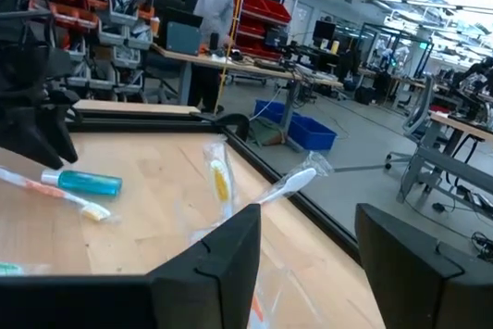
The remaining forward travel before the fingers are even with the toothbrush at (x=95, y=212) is 8.8 inches.
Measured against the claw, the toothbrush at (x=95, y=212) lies left.
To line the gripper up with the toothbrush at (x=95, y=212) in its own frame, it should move 9.3 inches to the left and 5.1 inches down.
